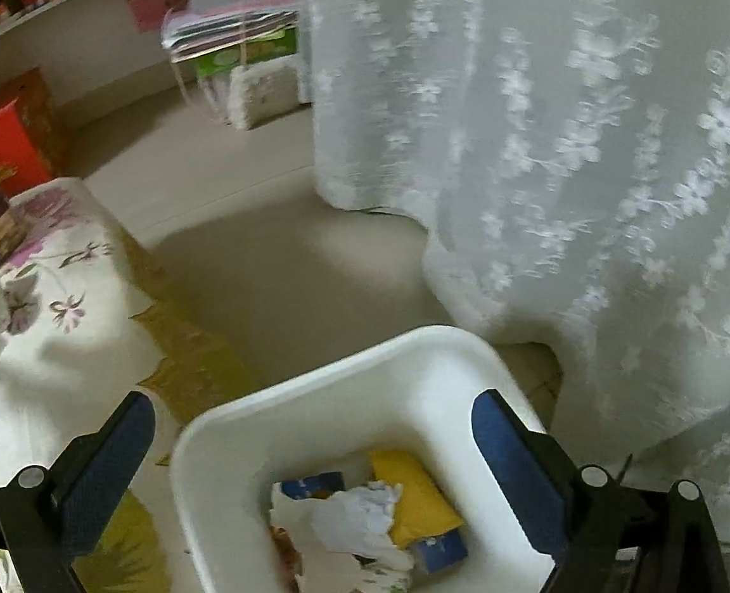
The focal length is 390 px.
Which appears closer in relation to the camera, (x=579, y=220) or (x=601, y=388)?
(x=579, y=220)

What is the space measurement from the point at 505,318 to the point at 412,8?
39.2 cm

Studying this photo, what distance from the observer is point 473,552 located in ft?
1.17

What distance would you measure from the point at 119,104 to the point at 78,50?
9.79 inches

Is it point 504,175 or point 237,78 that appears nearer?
point 504,175

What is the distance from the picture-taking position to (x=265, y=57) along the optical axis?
744 mm

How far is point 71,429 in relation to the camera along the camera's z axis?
0.21 meters

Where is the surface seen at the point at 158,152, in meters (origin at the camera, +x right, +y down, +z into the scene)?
(-0.502, -0.358, 0.818)

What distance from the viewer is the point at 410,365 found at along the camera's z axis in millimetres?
285

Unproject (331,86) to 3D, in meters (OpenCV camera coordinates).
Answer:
(-0.039, -0.286, 0.478)

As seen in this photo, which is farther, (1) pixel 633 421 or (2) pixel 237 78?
(2) pixel 237 78

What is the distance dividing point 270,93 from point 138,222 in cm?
42.3

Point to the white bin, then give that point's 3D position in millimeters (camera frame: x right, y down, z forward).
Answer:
(500, 374), at (93, 53, 253)

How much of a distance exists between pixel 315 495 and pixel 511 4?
51.2 centimetres

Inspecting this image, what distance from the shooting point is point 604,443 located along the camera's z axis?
336 mm

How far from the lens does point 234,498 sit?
283mm

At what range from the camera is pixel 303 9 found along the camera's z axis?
2.218 ft

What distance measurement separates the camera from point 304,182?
743 millimetres
